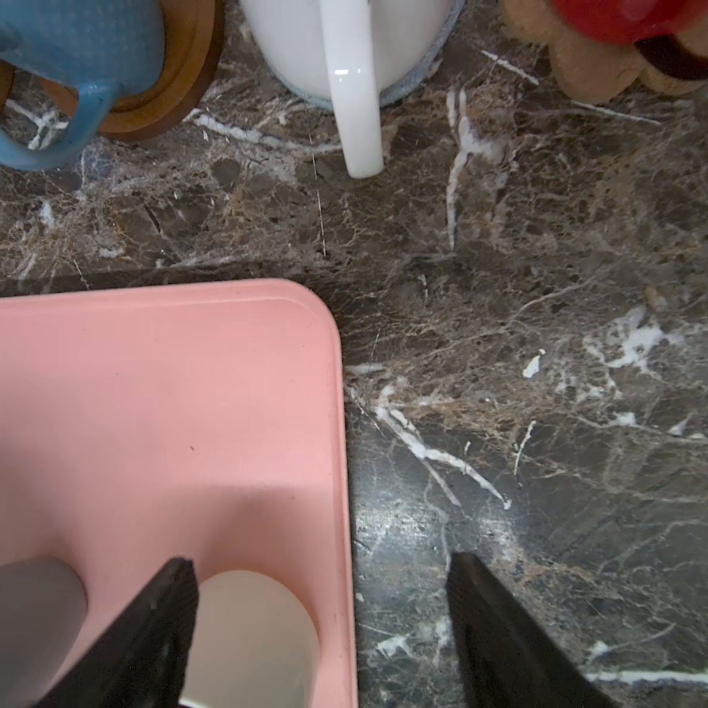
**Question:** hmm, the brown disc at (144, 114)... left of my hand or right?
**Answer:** left

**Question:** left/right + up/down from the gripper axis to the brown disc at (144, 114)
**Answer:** 91mm left, then 98mm up

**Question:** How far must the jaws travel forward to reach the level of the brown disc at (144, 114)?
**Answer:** 178mm

